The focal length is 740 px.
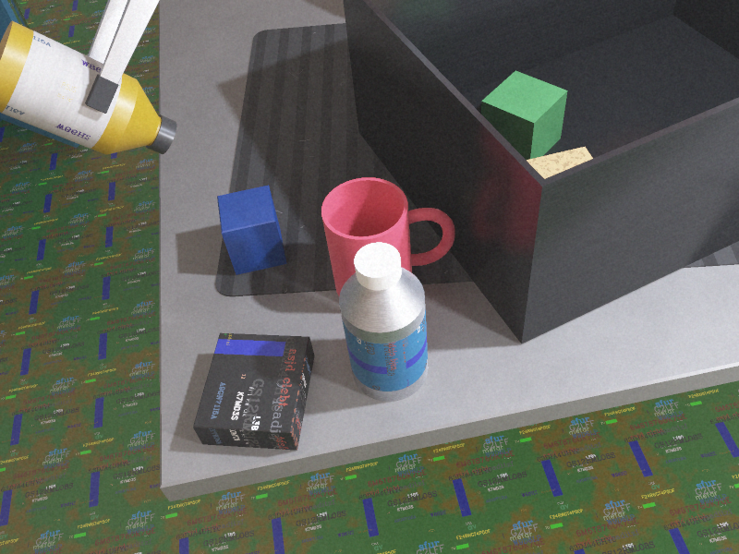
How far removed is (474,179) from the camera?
53.6 cm

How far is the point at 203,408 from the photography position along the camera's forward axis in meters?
0.534

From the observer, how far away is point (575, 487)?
126.7 cm

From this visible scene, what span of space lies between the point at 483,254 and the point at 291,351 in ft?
0.549

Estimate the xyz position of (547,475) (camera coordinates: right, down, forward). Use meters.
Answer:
(0.311, 0.346, 1.286)

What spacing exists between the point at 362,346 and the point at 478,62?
0.385 metres

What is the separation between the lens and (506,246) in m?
0.530

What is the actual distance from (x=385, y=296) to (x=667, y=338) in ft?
0.793

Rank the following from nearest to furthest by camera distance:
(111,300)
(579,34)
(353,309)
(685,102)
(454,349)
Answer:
(353,309) → (454,349) → (685,102) → (579,34) → (111,300)

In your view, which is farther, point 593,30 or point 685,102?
point 593,30

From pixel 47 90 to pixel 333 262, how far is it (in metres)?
0.245

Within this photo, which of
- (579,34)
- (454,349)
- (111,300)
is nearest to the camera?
(454,349)

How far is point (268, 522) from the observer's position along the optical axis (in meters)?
1.275

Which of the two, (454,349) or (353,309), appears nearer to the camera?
(353,309)

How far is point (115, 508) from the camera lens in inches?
51.78

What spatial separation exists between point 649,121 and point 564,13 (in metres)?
0.146

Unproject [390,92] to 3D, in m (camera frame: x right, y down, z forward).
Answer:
(0.018, -0.157, 0.626)

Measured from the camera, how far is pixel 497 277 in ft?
1.867

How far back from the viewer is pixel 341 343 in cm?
59.5

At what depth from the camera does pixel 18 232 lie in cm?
179.0

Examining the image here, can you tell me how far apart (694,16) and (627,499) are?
800 millimetres

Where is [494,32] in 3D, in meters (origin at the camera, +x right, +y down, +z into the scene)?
(0.126, -0.246, 0.740)

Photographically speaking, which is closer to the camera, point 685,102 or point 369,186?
point 369,186
